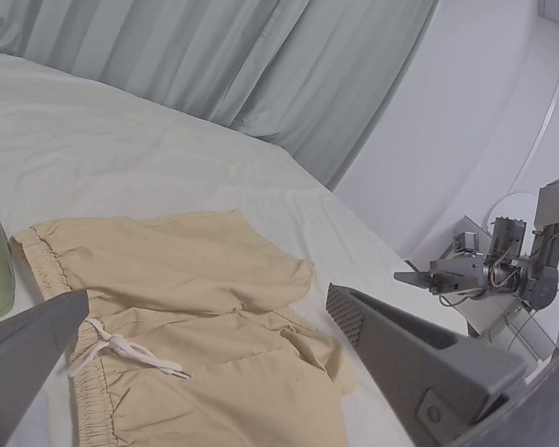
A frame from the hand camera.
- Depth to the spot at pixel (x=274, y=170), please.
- 1142 millimetres
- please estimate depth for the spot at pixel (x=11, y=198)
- 230 millimetres
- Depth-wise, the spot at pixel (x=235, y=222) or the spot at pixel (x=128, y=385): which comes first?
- the spot at pixel (x=128, y=385)
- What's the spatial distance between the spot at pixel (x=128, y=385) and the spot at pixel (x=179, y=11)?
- 1229 millimetres
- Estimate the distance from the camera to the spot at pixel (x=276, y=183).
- 994 millimetres
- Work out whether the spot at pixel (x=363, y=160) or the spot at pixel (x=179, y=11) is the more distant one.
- the spot at pixel (x=363, y=160)
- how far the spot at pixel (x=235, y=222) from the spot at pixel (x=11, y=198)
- 439 millimetres
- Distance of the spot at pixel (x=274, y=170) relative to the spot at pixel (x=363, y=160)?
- 1316 millimetres
